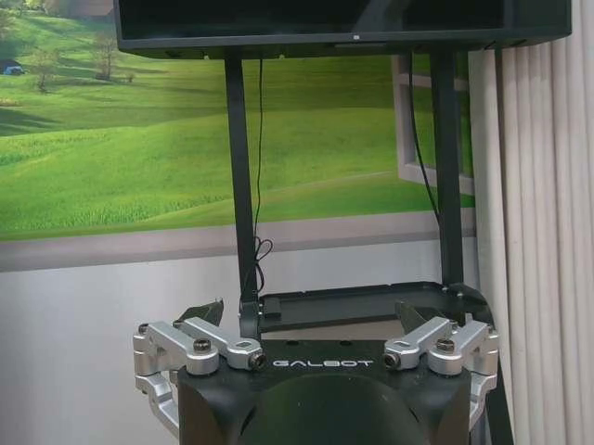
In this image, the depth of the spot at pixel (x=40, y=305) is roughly 38.9 in.
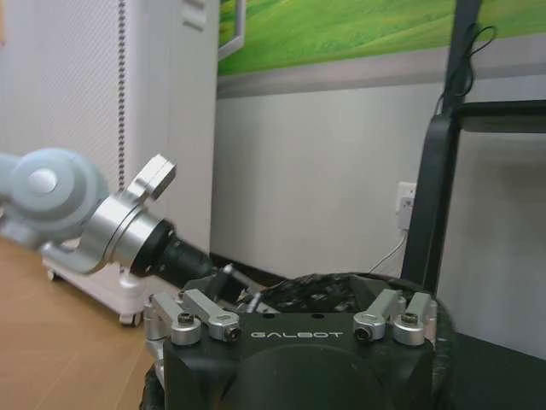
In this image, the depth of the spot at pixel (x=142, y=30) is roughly 29.8 in.
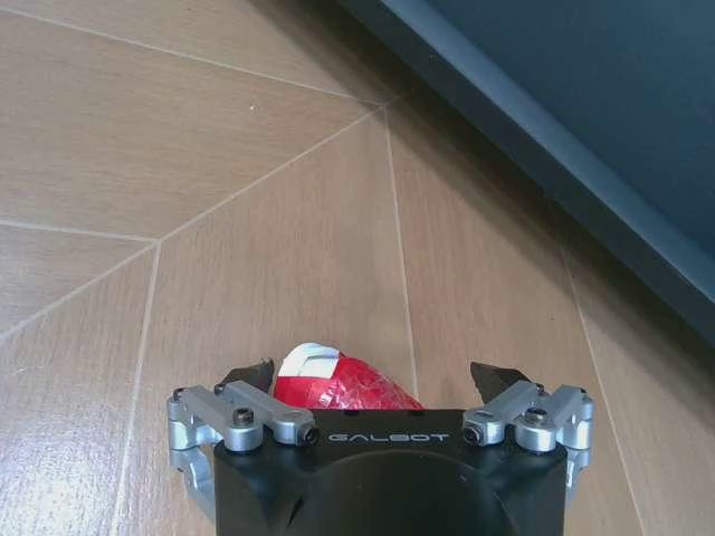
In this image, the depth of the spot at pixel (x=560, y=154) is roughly 10.7 in.
